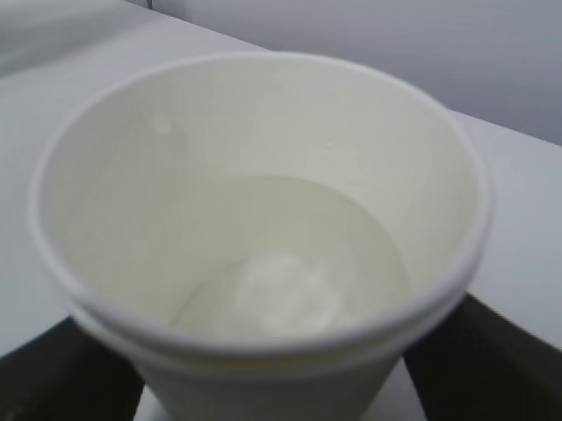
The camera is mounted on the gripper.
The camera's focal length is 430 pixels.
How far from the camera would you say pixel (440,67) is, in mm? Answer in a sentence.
The estimated depth of pixel (440,67) from the camera is 274 mm.
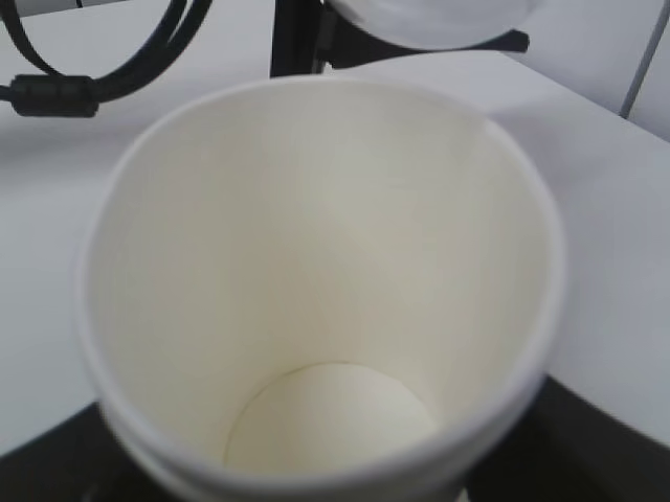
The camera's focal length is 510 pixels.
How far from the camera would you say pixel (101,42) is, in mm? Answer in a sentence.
The estimated depth of pixel (101,42) from the camera is 510 mm.
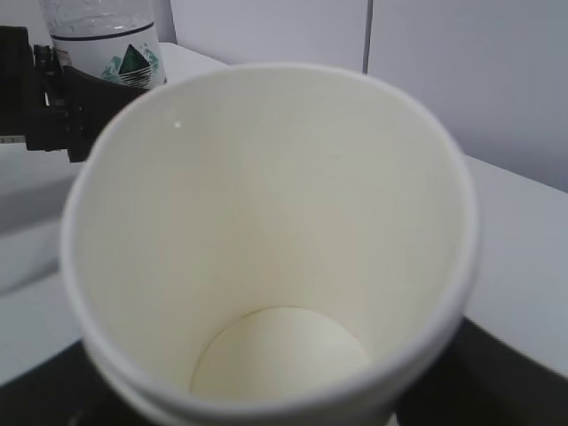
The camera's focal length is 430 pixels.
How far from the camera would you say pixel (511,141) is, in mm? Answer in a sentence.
The estimated depth of pixel (511,141) from the camera is 369 mm.
